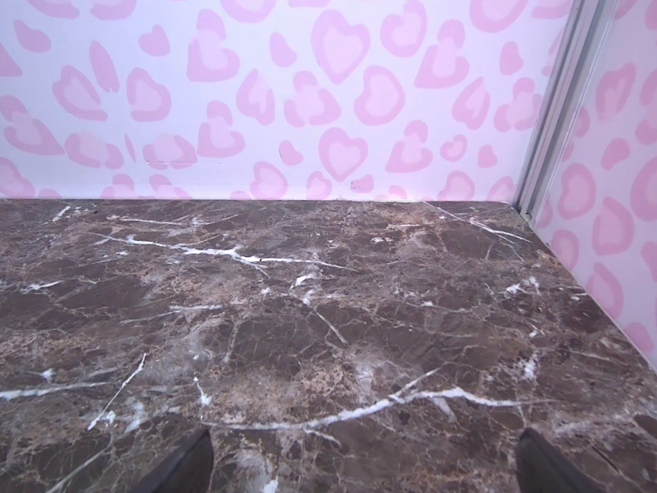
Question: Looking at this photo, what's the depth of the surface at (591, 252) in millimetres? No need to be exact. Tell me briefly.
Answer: Close to 367mm.

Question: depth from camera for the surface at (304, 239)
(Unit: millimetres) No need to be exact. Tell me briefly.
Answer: Approximately 389mm.

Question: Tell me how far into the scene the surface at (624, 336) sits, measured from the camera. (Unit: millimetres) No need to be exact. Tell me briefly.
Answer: About 255mm from the camera.

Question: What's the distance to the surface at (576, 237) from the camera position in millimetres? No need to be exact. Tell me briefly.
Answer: That's 391mm.

